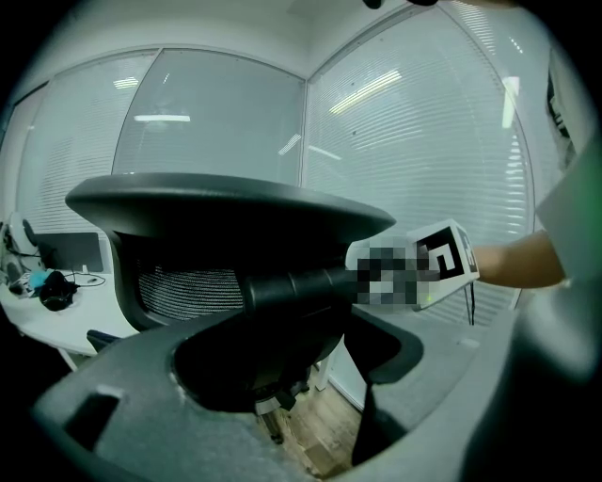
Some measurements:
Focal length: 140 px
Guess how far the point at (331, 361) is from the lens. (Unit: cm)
73.6
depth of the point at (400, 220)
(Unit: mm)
470
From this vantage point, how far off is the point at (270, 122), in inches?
32.7
